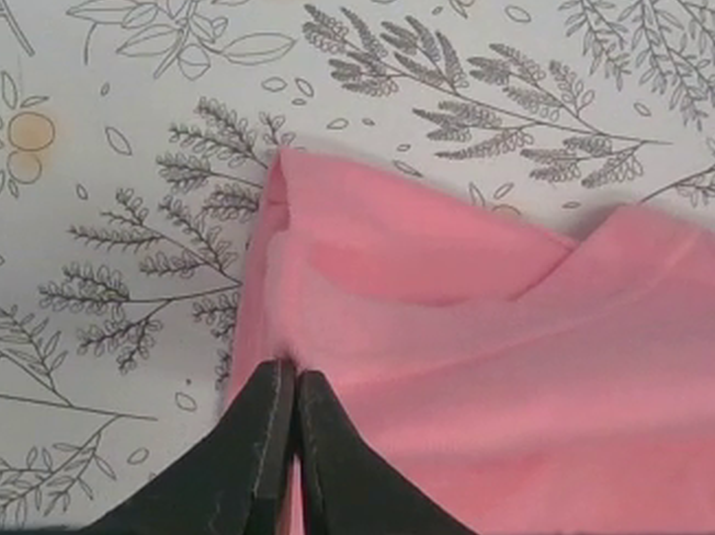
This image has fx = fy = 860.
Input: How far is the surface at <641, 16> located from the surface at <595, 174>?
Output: 4.9 centimeters.
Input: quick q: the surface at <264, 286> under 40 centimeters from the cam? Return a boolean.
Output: True
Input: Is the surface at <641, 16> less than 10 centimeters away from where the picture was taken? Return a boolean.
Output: False
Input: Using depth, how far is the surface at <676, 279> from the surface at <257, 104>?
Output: 13.1 centimeters.
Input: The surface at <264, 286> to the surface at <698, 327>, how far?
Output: 12.3 centimeters.
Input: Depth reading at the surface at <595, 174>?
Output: 26.3 centimeters.
